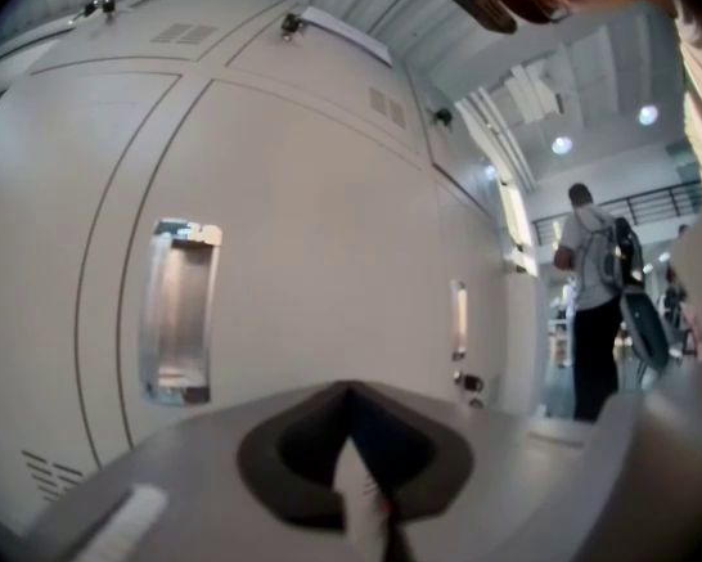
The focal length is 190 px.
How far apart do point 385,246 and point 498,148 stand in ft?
19.27

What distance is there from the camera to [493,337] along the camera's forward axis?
0.31m

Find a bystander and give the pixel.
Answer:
(594, 290)

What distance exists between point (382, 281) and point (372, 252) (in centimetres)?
2.7

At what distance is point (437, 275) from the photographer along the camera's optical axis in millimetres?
221

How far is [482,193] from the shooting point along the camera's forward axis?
0.39 meters

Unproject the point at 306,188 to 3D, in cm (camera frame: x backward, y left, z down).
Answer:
(-14.1, 3.4, -7.3)

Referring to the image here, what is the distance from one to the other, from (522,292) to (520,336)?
106 mm

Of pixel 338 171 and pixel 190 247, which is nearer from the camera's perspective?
pixel 190 247

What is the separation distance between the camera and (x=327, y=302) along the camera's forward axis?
138mm

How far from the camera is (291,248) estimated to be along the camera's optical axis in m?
0.13

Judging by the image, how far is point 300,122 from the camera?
146 millimetres

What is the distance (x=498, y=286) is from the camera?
35.6cm

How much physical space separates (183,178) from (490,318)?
0.44 m

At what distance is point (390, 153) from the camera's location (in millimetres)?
208

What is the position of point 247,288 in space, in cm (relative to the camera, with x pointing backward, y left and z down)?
(-11.0, 6.3, 0.5)

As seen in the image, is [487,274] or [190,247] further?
[487,274]

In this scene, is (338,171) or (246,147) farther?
(338,171)
